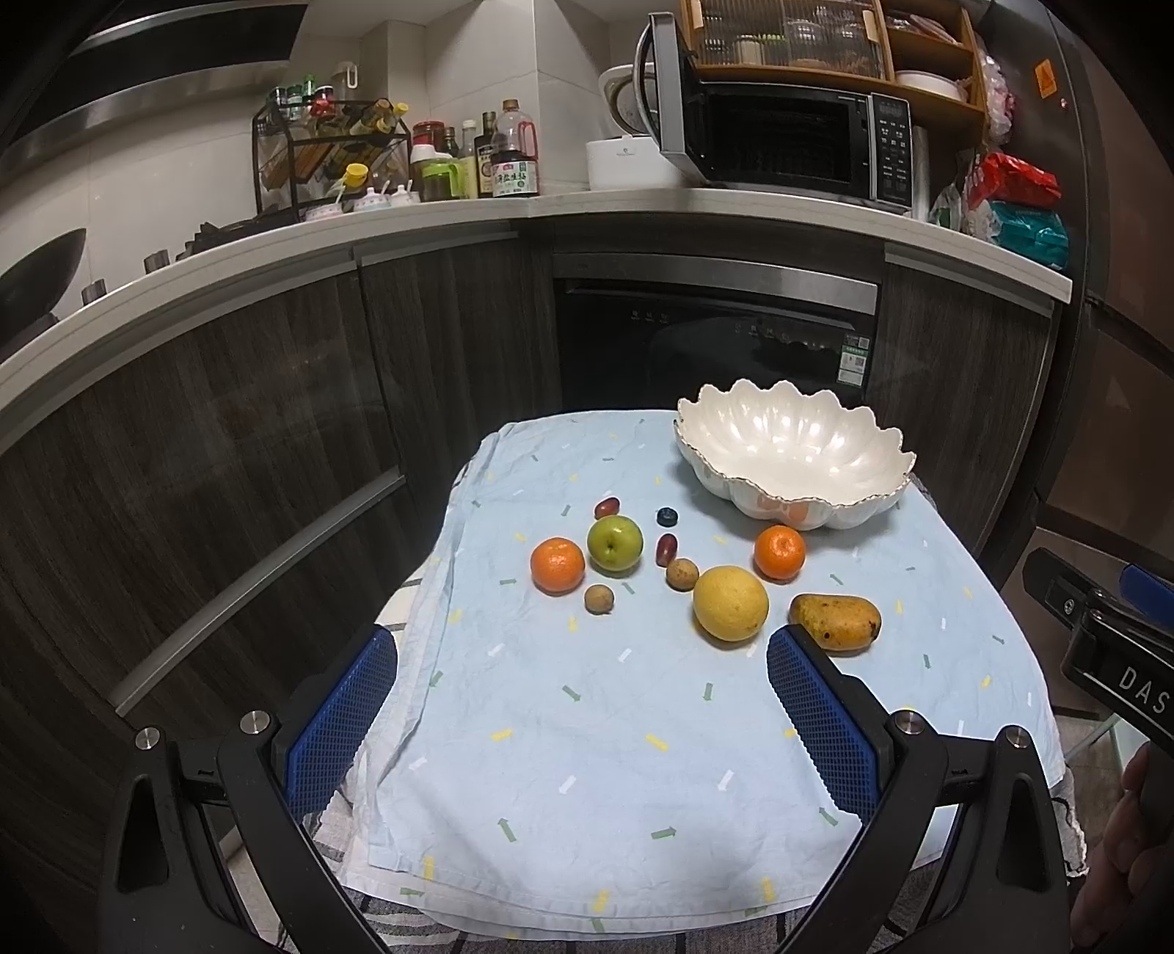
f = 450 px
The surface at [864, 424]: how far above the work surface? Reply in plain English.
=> The surface at [864, 424] is 6 cm above the work surface.
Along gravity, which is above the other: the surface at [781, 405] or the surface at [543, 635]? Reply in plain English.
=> Of the surface at [781, 405] and the surface at [543, 635], the surface at [781, 405] is higher.
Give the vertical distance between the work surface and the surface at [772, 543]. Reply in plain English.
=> Measured up from the work surface, the surface at [772, 543] is at 3 cm.
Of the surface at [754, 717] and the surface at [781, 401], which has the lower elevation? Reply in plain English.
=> The one that's lower is the surface at [754, 717].
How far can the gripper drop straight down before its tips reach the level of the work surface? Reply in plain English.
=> To bring its tips level with the work surface, the hand must descend 17 cm.
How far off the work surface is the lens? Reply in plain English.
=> The camera is 27 cm above the work surface.
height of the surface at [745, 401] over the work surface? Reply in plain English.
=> The surface at [745, 401] is 5 cm above the work surface.
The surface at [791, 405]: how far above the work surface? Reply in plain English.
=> Measured up from the work surface, the surface at [791, 405] is at 5 cm.
